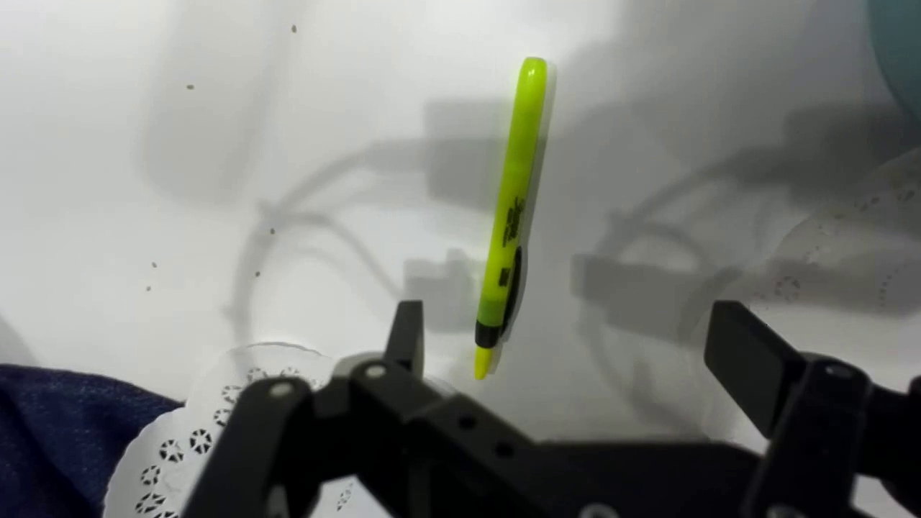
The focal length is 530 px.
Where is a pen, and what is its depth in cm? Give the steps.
Position in the image: (507, 211)
Opposite edges: (483, 378), (539, 58)
Apparent size = √((539 − 483)² + (378 − 58)²) = 325 px
Physical size ≈ 15.1 cm
Distance = focal length × physical size / apparent size = 530 × 15.1 / 325 = 24.6 cm
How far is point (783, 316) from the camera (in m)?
0.247
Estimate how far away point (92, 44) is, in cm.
22.7
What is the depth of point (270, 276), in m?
0.261
